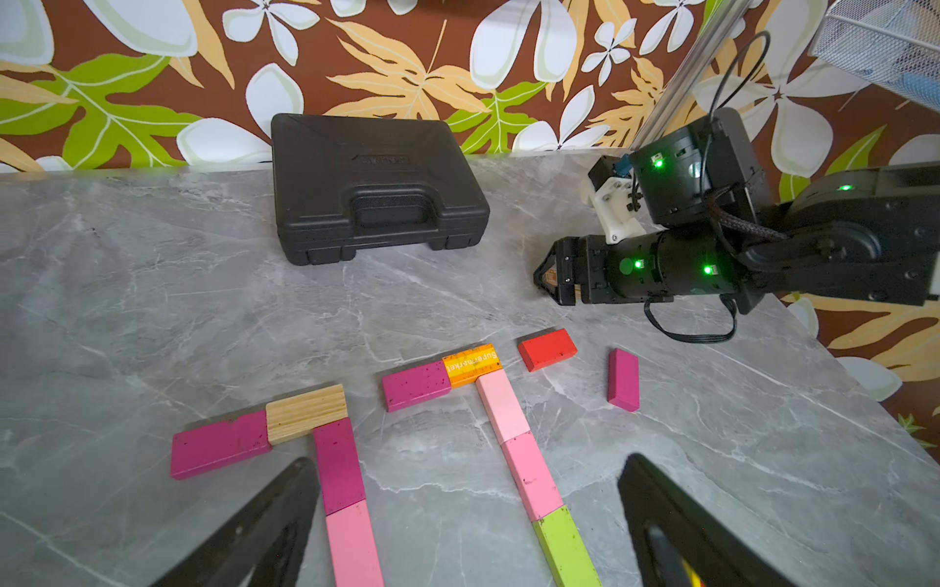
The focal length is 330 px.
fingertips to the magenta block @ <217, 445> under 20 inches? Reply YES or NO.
YES.
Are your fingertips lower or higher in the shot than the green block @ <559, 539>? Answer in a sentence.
In the shot, the fingertips appear higher than the green block @ <559, 539>.
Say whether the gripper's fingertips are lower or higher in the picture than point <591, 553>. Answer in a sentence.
In the picture, the gripper's fingertips appear higher than point <591, 553>.
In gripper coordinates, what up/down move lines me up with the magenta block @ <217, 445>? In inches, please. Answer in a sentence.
The up/down offset of the magenta block @ <217, 445> from the tool axis, in gripper coordinates, is 4.7 inches down.
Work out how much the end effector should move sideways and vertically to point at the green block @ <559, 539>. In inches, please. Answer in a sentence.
Move the gripper 2.9 inches right and 7.8 inches down.
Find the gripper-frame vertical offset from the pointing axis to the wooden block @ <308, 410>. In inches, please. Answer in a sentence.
In the gripper's frame, the vertical correction needed to align with the wooden block @ <308, 410> is 4.7 inches down.
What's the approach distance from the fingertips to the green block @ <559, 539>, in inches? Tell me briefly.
3.5 inches more.
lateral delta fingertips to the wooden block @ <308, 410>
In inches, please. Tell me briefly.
From here, 5.2 inches left.
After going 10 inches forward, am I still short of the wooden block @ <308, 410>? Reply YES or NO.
NO.
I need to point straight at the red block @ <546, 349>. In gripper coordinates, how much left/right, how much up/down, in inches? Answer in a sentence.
The in-plane displacement from the gripper axis to the red block @ <546, 349> amounts to 3.4 inches right and 5.1 inches down.
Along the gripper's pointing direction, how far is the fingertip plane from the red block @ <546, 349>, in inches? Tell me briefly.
Roughly 9.2 inches.
